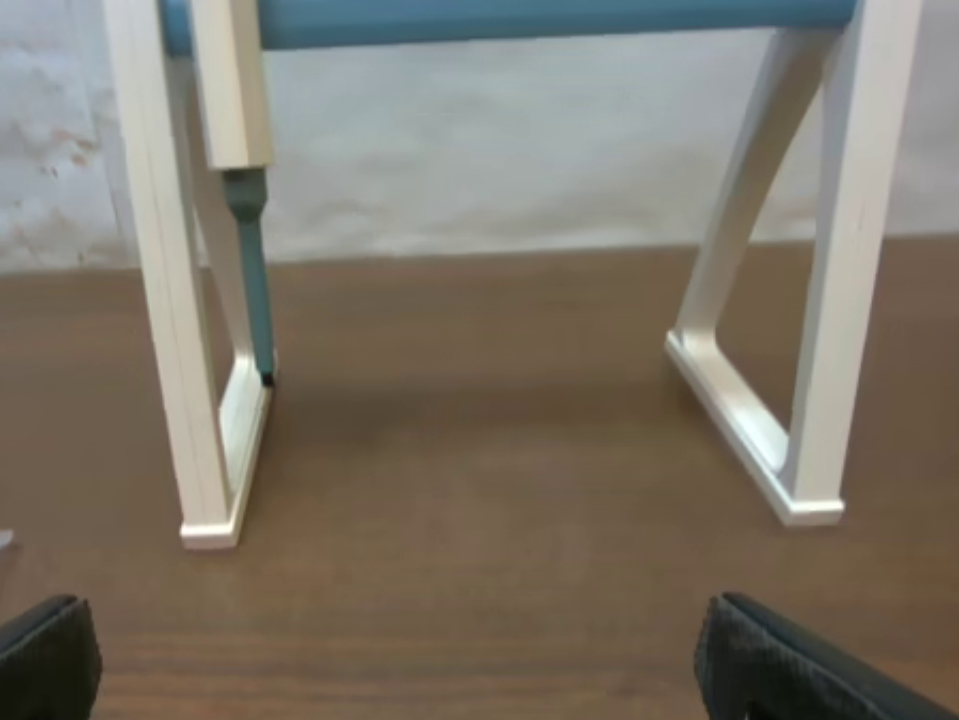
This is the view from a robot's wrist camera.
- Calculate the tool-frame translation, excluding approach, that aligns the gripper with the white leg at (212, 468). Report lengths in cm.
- 8.9 cm left / 11.3 cm down
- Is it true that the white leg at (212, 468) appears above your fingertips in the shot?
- Yes
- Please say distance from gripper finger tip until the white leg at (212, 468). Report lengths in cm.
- Around 24.2 cm
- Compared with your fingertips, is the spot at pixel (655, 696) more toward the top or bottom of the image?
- Bottom
